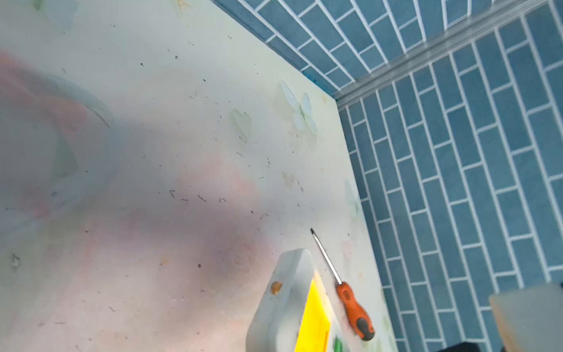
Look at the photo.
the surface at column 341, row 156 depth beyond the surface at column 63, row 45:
0.416 m
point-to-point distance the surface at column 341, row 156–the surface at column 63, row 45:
0.510 m
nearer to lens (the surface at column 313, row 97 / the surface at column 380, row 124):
The surface at column 313, row 97
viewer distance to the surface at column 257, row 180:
0.335 m
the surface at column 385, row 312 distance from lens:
0.567 m
